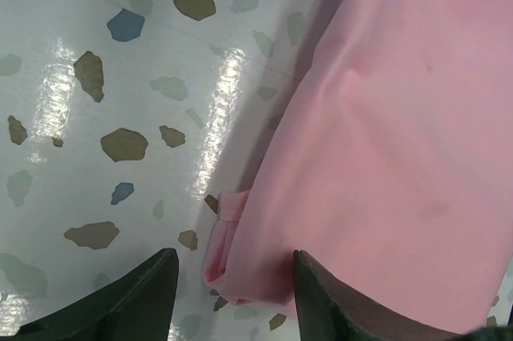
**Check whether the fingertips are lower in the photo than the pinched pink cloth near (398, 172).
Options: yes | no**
yes

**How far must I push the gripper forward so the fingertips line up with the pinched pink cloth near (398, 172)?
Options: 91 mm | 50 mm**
50 mm

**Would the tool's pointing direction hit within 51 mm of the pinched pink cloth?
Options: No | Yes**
No

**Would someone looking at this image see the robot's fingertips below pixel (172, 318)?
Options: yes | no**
no

